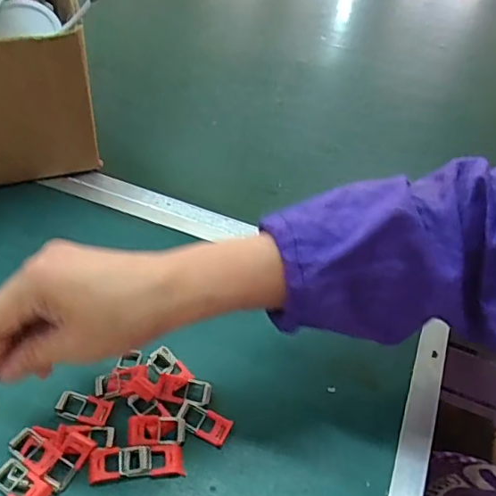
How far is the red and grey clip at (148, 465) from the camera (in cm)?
32.8
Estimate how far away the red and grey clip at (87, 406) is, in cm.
35.3
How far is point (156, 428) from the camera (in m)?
0.338
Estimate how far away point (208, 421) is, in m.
0.346
